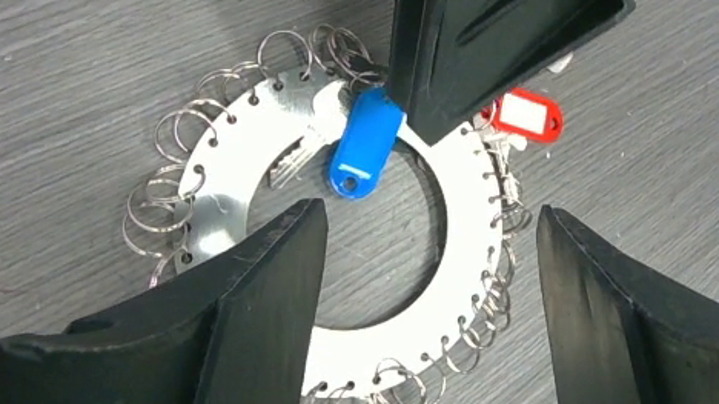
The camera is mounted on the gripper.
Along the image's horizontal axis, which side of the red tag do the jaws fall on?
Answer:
left
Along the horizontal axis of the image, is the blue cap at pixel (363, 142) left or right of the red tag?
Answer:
left
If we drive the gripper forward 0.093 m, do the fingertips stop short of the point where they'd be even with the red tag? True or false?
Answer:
true
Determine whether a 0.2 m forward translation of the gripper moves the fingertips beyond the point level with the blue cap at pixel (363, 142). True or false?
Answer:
true
